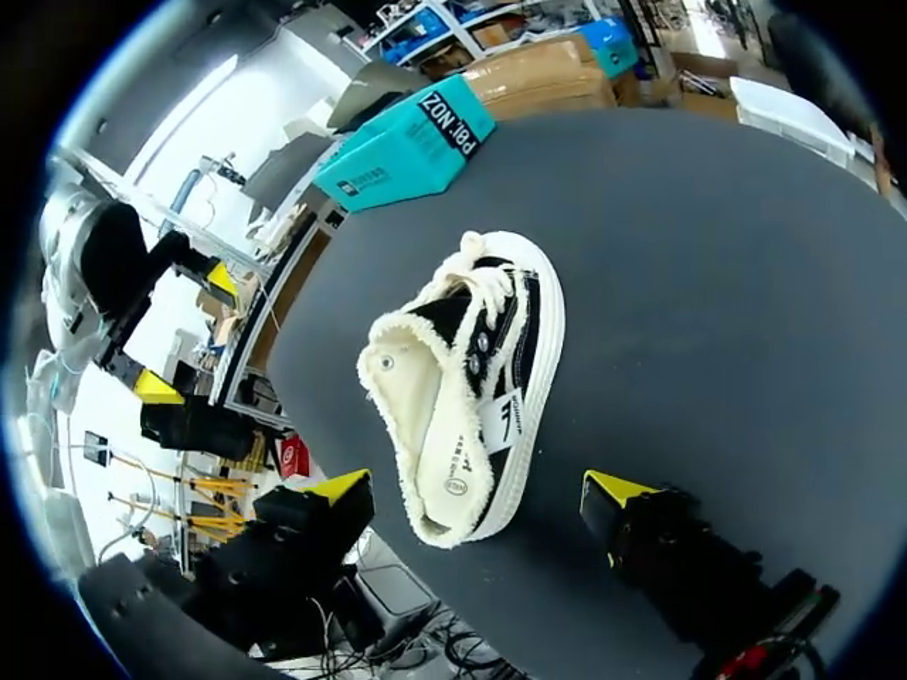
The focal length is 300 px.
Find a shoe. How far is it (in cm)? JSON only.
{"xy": [469, 383], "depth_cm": 16.1}
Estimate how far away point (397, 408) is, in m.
0.217
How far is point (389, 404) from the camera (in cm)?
21.3
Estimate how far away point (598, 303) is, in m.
0.231
